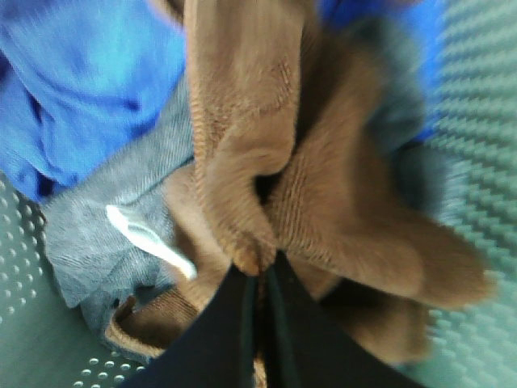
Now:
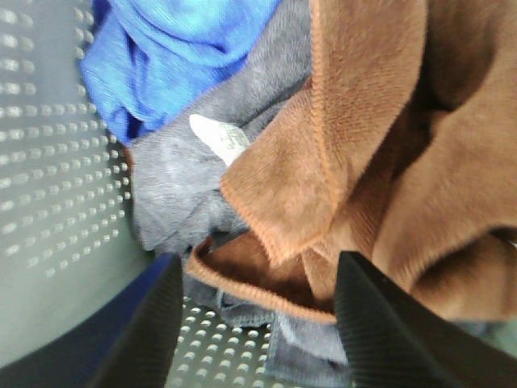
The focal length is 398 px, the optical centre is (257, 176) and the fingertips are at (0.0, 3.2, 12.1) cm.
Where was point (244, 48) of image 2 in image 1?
[156, 105]
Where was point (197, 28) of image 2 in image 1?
[105, 89]
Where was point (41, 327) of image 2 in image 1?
out of view
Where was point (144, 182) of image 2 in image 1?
[57, 245]
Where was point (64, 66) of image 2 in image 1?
out of view
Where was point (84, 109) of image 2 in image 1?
out of view
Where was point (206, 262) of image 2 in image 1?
[125, 328]
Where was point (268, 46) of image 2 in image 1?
[178, 105]
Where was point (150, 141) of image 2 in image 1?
[61, 203]
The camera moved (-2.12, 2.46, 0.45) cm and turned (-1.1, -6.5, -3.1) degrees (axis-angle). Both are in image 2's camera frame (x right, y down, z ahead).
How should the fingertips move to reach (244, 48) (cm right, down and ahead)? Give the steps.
Match in image 1: (156, 105)
Lens distortion: small
With the camera's turn undone = (156, 105) rotated by (1.1, 6.5, 3.1) degrees = (207, 95)
Disparity in y = 95 - 48 = 47 px
Pixels from centre = 95 - 176 = -81 px
Depth = (focal length * move down - pixels from centre * move ahead) / disparity = (398 * 2.46 - (-81) * 0.45) / 47 = (979.08 - (-36.45)) / 47 = 1015.53 / 47 = 21.6 cm
Right of the camera = (x - centre x) * depth / focal length = (244 - 257) * 21.6 / 398 = -0.7 cm
Down from the camera = (y - centre y) * depth / focal length = (48 - 176) * 21.6 / 398 = -6.9 cm
From the fingertips = (right, down, depth) - fingertips = (-0.7, -6.9, 21.6) - (0.0, 3.2, 12.1) = (-0.7, -10.1, 9.5) cm
Between the fingers? no
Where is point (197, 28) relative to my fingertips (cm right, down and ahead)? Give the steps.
Match in image 1: (105, 89)
Lens distortion: small
With the camera's turn undone = (105, 89) rotated by (1.1, 6.5, 3.1) degrees = (159, 77)
Disparity in y = 77 - 28 = 49 px
Pixels from centre = 77 - 176 = -99 px
Depth = (focal length * move down - pixels from centre * move ahead) / disparity = (398 * 2.46 - (-99) * 0.45) / 49 = (979.08 - (-44.55)) / 49 = 1023.63 / 49 = 20.9 cm
Right of the camera = (x - centre x) * depth / focal length = (197 - 257) * 20.9 / 398 = -3.2 cm
Down from the camera = (y - centre y) * depth / focal length = (28 - 176) * 20.9 / 398 = -7.8 cm
From the fingertips = (right, down, depth) - fingertips = (-3.2, -7.8, 20.9) - (0.0, 3.2, 12.1) = (-3.2, -11.0, 8.8) cm
Between the fingers? no
